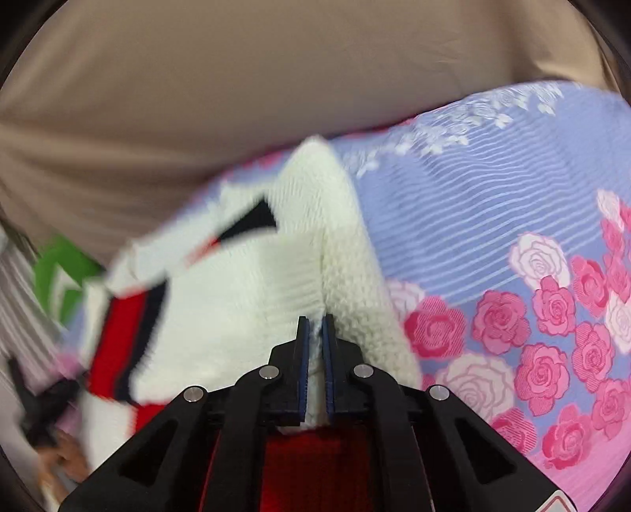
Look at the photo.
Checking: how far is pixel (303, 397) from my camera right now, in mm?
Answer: around 69 millimetres
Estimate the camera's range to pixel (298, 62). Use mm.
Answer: around 189 millimetres
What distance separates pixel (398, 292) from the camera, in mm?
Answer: around 129 millimetres
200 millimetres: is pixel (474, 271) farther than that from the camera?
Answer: no
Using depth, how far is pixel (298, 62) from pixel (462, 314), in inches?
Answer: around 10.5 inches
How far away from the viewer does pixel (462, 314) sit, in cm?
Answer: around 10.3 centimetres
